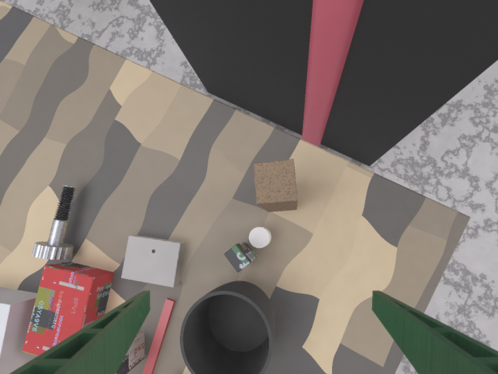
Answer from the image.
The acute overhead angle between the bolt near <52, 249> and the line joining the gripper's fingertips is 80 degrees.
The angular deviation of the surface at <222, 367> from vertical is 2 degrees.
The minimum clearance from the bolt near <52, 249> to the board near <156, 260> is 6.8 centimeters.
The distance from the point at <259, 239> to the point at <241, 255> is 3.6 centimeters.
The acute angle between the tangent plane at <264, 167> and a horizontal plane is 0 degrees.
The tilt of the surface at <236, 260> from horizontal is 0 degrees.
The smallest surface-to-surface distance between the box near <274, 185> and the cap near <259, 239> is 1.8 centimeters.
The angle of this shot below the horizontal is 78 degrees.
